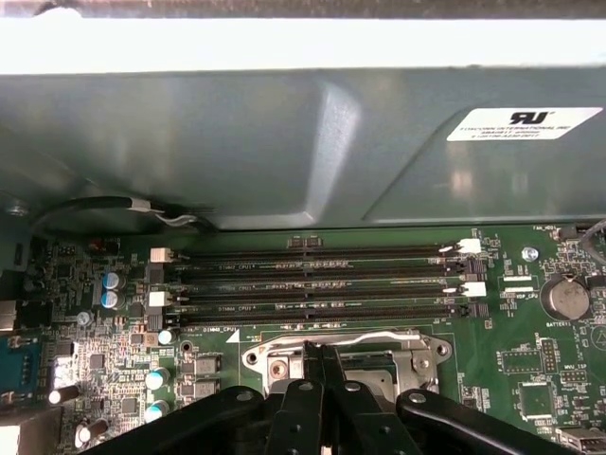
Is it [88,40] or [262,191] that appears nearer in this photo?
[88,40]

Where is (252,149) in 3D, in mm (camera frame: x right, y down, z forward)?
(-14, -25, 110)

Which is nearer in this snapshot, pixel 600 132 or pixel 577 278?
pixel 600 132

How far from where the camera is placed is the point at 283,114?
0.291 ft

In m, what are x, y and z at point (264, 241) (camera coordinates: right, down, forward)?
(-0.019, 0.003, 0.196)

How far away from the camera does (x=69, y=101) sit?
8.2 cm

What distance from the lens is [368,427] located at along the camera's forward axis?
0.090m

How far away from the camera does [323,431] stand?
0.318 ft

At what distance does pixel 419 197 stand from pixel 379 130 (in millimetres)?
69

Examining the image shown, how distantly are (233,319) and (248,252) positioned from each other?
1.35 inches

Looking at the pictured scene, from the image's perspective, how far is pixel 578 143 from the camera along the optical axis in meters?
0.104

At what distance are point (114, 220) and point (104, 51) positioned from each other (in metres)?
0.141

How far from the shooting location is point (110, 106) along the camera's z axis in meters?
0.084

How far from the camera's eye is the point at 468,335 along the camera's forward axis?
0.191 m

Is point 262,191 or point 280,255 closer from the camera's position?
point 262,191

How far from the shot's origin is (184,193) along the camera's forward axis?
0.491 ft

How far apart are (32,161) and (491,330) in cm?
20.8

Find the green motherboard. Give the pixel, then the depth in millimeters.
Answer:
(530, 380), 188 millimeters
